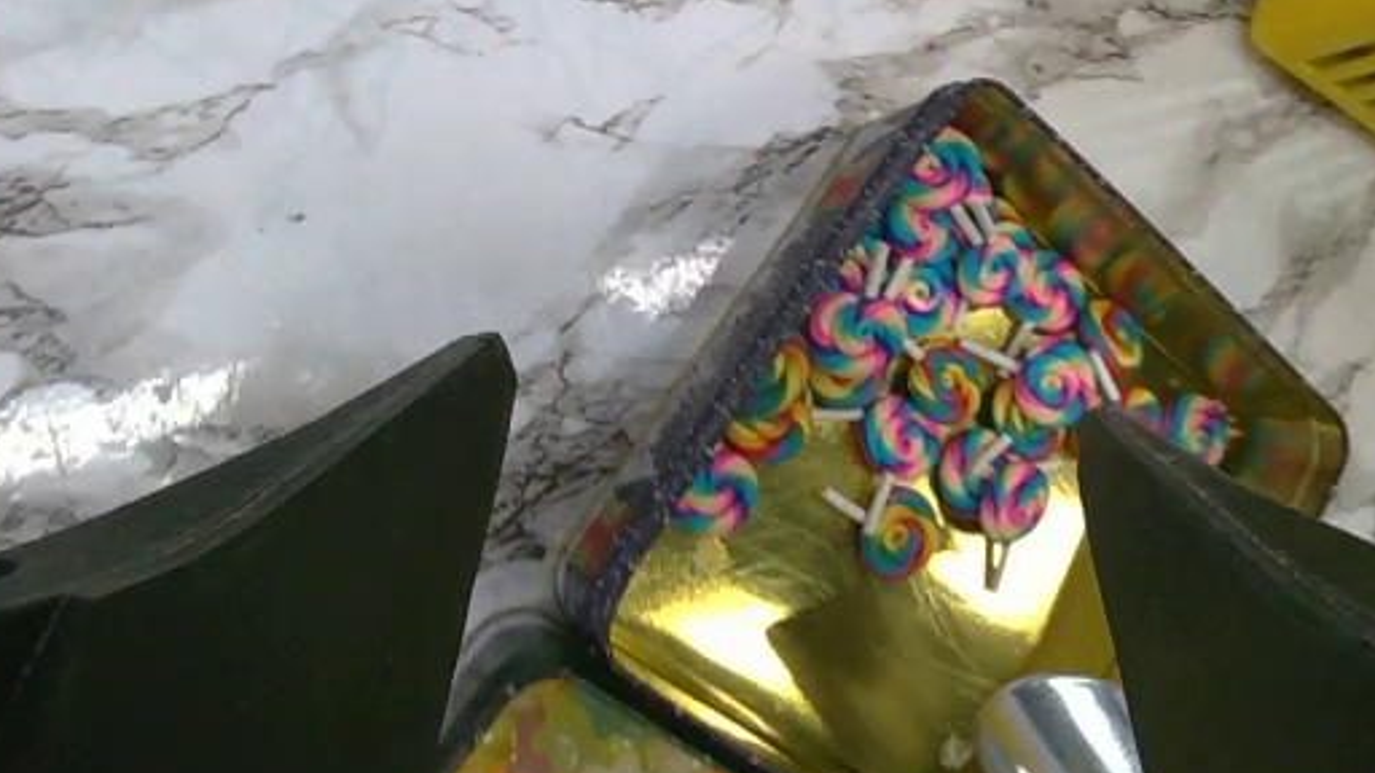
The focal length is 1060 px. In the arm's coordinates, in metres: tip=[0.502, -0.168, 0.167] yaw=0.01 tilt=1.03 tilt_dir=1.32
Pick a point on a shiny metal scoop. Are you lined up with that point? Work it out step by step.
Shiny metal scoop: at (1056, 750)
Spot straight below the gripper: (588, 428)
Offset right in the picture ≈ 0.104 m
Offset up in the picture ≈ -0.079 m
Picture right, in the arm's axes = (cos(yaw), sin(yaw)) = (cos(0.01), sin(0.01)) = (1.000, 0.010)
Picture up, in the arm's axes = (-sin(yaw), cos(yaw)) = (-0.010, 1.000)
Move = offset right × picture right + offset up × picture up = 0.104 × (1.000, 0.010) + (-0.079) × (-0.010, 1.000) = (0.105, -0.078) m
Target = tip + move = (0.502, -0.168) + (0.105, -0.078) = (0.607, -0.246) m
Distance to move = √(0.105² + (-0.078)²) = 0.131 m
Lined up (within 0.02 m)? 0.131 ≥ 0.02, so no
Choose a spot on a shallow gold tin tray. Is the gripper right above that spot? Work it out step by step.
Shallow gold tin tray: at (849, 680)
Spot straight below the gripper: (588, 428)
Offset right in the picture ≈ 0.076 m
Offset up in the picture ≈ -0.073 m
Picture right, in the arm's axes = (cos(yaw), sin(yaw)) = (cos(0.01), sin(0.01)) = (1.000, 0.010)
Picture up, in the arm's axes = (-sin(yaw), cos(yaw)) = (-0.010, 1.000)
Move = offset right × picture right + offset up × picture up = 0.076 × (1.000, 0.010) + (-0.073) × (-0.010, 1.000) = (0.077, -0.072) m
Target = tip + move = (0.502, -0.168) + (0.077, -0.072) = (0.579, -0.240) m
Distance to move = √(0.077² + (-0.072)²) = 0.105 m
Lined up (within 0.02 m)? 0.105 ≥ 0.02, so no
